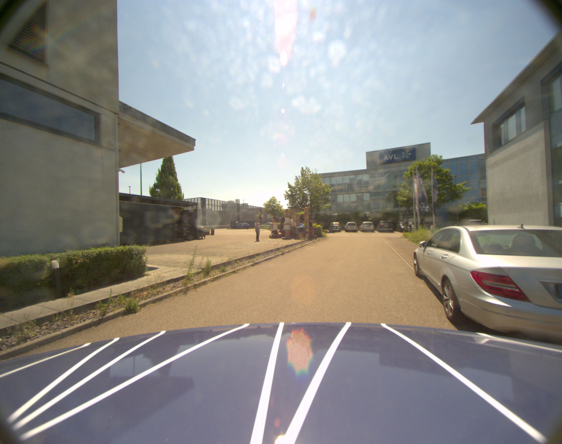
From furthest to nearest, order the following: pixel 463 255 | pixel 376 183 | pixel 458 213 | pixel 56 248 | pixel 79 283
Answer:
pixel 376 183 > pixel 458 213 > pixel 56 248 > pixel 79 283 > pixel 463 255

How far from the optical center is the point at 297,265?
8161 mm

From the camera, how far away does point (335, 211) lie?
128ft

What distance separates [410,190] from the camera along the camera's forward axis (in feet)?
89.0

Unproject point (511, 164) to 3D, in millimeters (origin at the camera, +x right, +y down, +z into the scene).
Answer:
(13814, -3607, 11900)

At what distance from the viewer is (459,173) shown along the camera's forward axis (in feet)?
105

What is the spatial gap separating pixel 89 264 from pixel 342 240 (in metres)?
16.6

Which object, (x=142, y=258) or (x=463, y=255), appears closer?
(x=463, y=255)

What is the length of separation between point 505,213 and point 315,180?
901 inches

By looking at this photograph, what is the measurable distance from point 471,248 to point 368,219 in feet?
108

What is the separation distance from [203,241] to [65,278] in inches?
553

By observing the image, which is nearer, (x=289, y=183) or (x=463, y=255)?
(x=463, y=255)

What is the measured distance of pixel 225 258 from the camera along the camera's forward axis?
9012mm

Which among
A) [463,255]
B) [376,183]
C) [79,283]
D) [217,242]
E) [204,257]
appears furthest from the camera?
[376,183]

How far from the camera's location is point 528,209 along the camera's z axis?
10.7m

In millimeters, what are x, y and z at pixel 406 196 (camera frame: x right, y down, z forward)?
(18005, -3958, 28524)

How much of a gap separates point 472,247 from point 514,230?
14.2 m

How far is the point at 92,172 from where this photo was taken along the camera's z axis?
5.35 m

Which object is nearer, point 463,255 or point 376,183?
point 463,255

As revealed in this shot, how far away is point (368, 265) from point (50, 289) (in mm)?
8784

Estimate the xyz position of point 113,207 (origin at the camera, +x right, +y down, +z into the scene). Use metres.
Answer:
(-4.94, -0.50, 5.78)

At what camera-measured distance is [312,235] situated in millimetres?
18682

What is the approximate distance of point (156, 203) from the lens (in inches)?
613
